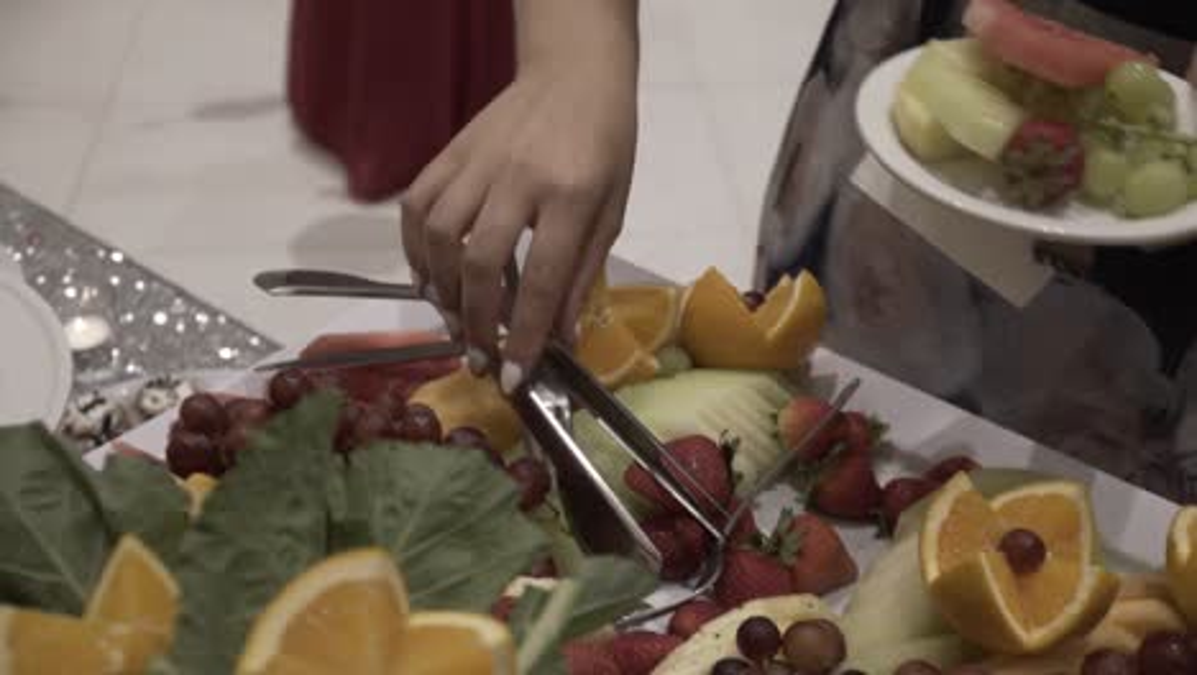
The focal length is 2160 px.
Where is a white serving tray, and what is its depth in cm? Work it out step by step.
Position in the image: (886, 400)
Edge pixels: (95, 453), (1170, 507)
Apparent span = √((1170 - 95)² + (507 - 453)²) = 1076 px
Real span ≈ 54.9 cm
Distance from the camera = focal length · real span / apparent span = 2160 · 54.9 / 1076 = 110.2 cm
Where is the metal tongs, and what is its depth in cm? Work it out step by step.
Position in the image: (556, 435)
Edge pixels: (264, 272), (730, 527)
Apparent span = √((730 - 264)² + (527 - 272)²) = 531 px
Real span ≈ 24.9 cm
Distance from the camera = focal length · real span / apparent span = 2160 · 24.9 / 531 = 101.3 cm
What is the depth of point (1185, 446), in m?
1.147
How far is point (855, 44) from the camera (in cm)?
119.3
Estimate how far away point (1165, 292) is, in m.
1.107
